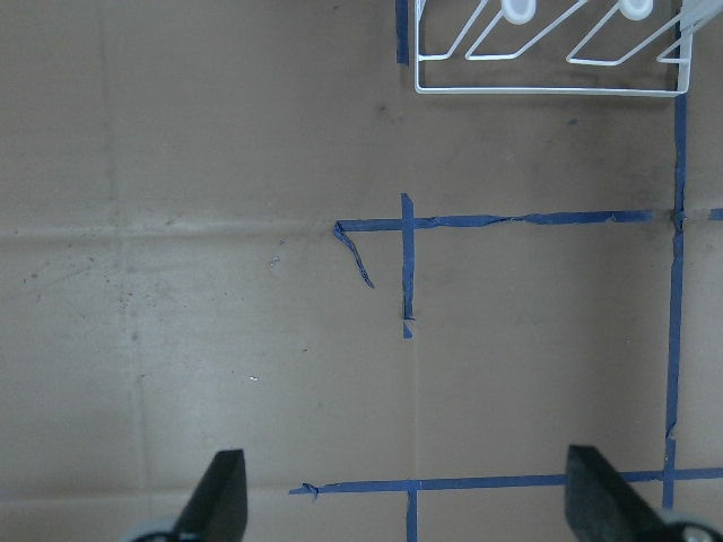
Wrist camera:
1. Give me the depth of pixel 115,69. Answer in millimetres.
roughly 443 mm
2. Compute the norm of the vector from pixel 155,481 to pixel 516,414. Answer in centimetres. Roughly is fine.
roughly 34 cm
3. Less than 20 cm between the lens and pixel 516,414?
nope
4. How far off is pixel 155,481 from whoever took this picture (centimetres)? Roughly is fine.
roughly 48 cm
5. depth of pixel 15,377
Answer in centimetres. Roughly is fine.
roughly 47 cm
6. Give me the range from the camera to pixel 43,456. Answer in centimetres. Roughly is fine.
roughly 48 cm
